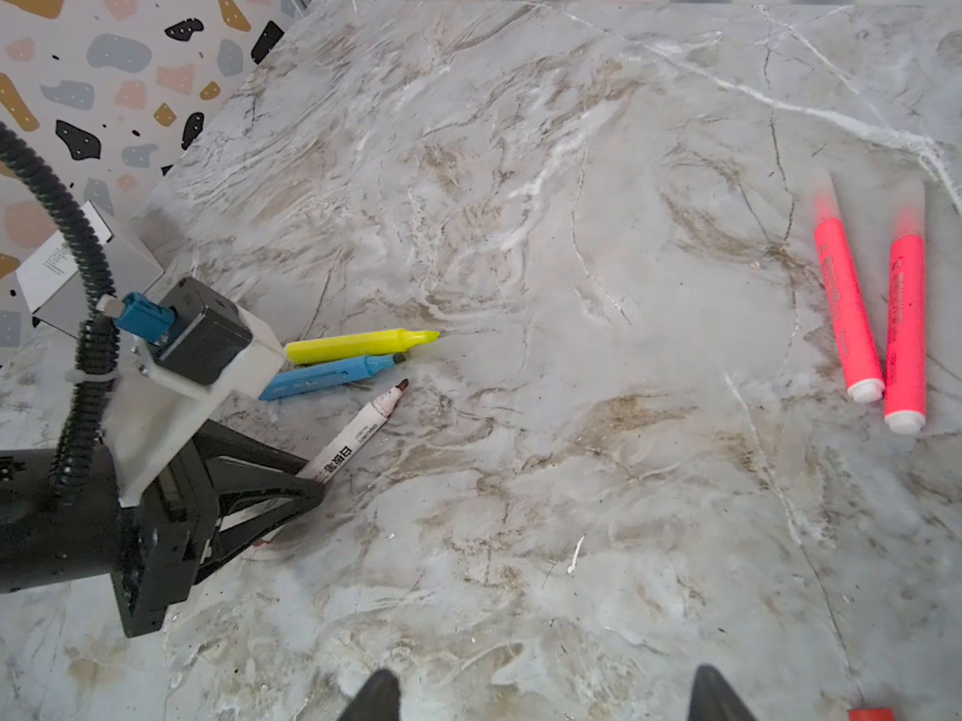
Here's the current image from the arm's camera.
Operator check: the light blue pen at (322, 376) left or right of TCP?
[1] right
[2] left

[2] left

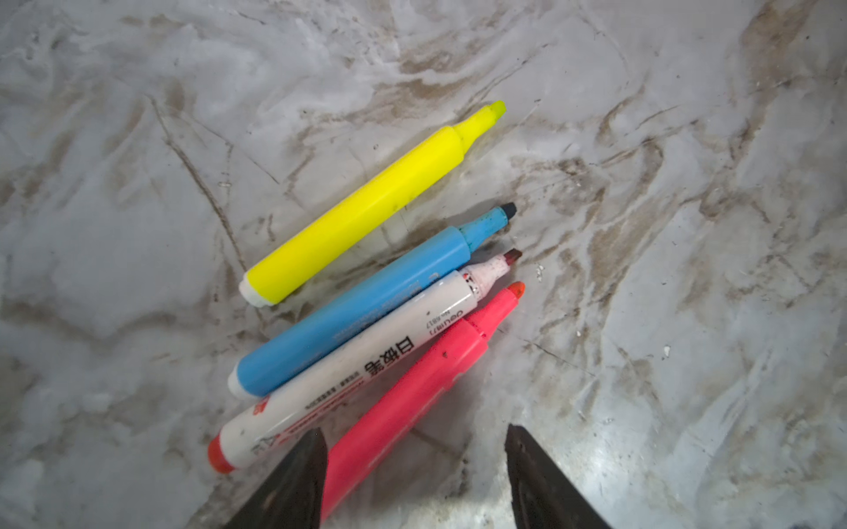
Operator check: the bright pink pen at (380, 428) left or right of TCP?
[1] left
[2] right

[1] left

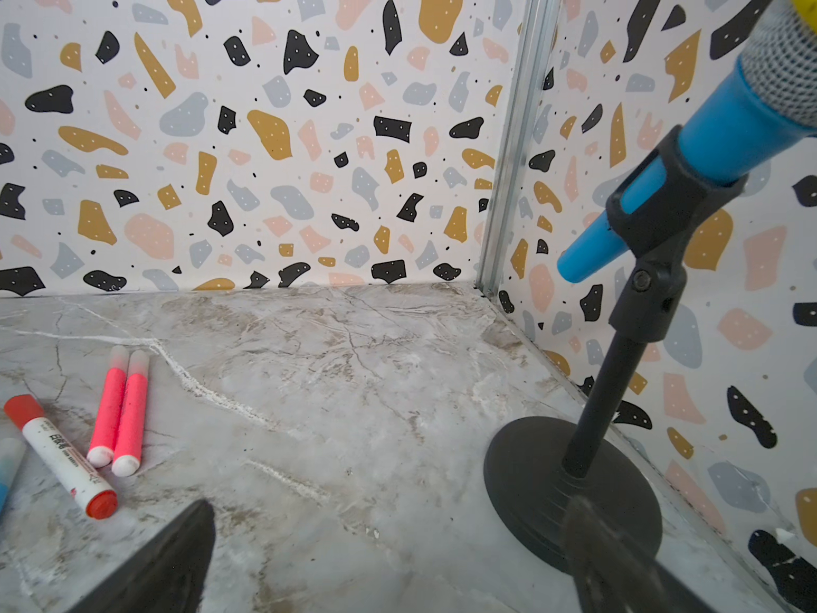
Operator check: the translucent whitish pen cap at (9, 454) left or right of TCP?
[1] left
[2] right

[1] left

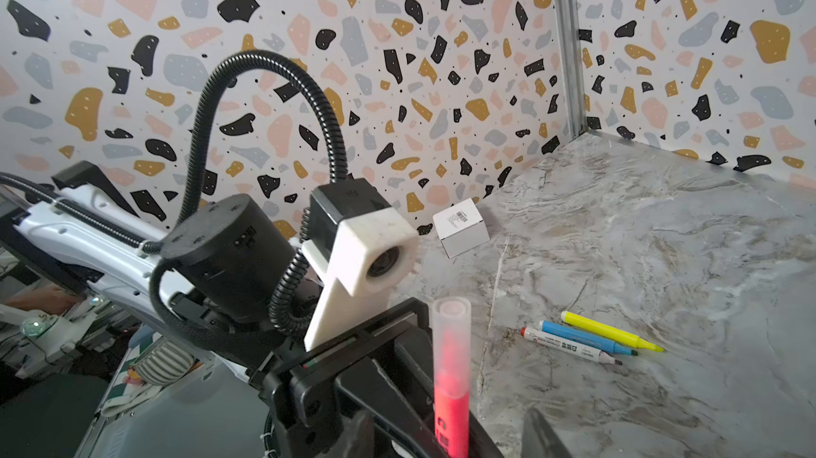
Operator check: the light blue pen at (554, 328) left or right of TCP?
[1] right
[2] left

[1] right

